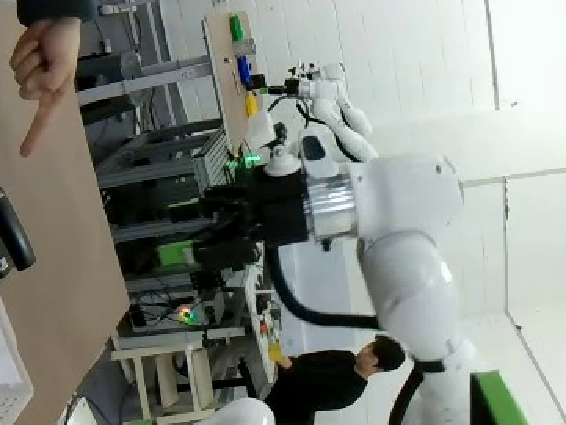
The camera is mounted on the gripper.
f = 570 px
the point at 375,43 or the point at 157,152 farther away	point at 375,43
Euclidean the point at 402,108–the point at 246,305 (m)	2.51
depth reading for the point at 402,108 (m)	4.44
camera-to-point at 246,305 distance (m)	2.58
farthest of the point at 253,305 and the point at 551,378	point at 551,378
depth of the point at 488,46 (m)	4.14
